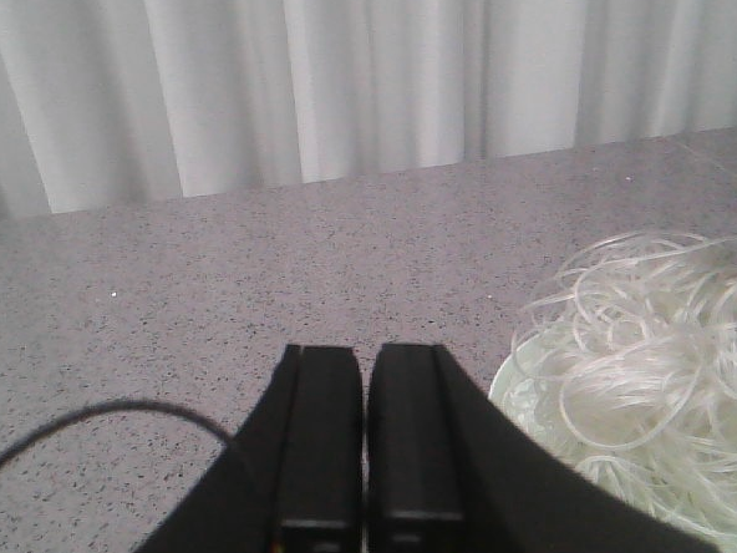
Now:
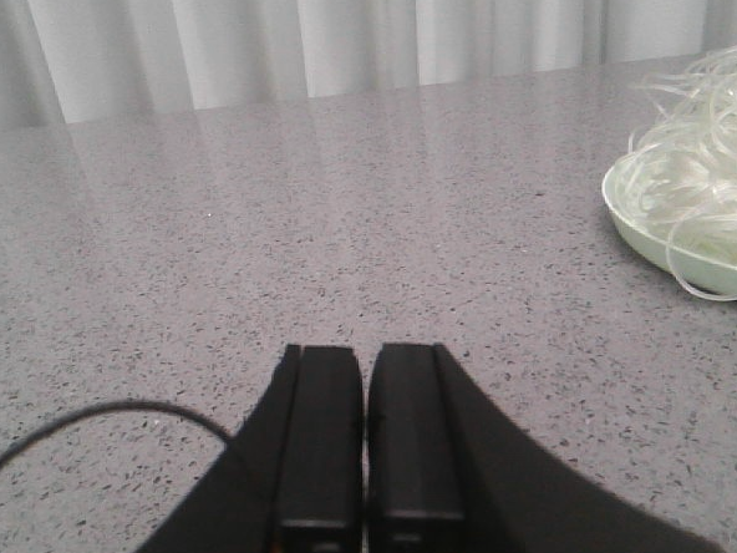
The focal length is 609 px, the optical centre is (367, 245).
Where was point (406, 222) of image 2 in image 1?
hidden
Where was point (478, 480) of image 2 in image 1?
on the gripper
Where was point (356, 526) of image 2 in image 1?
on the gripper
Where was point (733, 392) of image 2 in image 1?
out of view
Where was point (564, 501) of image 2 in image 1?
on the gripper
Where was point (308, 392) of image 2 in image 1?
on the gripper
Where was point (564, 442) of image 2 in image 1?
out of view
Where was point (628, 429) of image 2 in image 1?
out of view
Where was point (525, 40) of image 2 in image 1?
[408, 136]
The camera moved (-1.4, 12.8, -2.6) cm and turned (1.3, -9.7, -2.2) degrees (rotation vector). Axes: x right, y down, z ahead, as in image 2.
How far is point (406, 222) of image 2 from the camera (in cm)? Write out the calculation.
In image 1: hidden, so can't triangulate
Depth by eye: about 36.8 cm
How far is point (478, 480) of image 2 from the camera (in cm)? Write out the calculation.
In image 1: it moves with the camera, so can't triangulate
Depth by eye: about 7.3 cm
